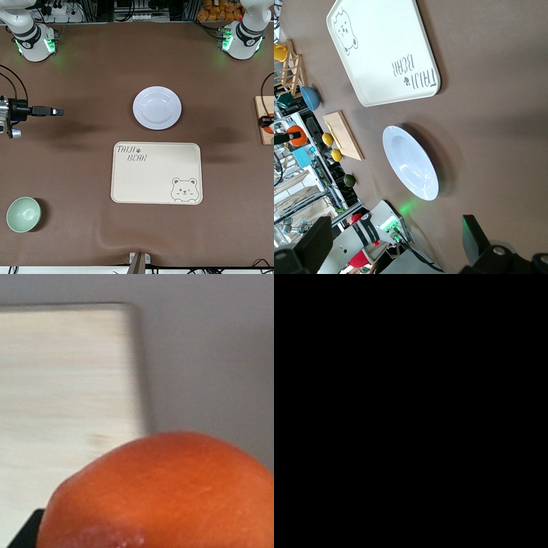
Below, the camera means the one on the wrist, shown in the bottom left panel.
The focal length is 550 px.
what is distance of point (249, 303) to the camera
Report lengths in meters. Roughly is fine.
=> 0.32 m.
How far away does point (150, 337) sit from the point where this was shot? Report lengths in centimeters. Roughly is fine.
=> 34 cm.
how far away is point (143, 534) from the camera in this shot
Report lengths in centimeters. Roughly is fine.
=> 13 cm.
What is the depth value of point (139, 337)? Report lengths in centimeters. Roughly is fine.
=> 34 cm.
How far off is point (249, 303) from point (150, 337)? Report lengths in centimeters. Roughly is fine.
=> 7 cm.
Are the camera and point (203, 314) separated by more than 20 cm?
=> Yes.
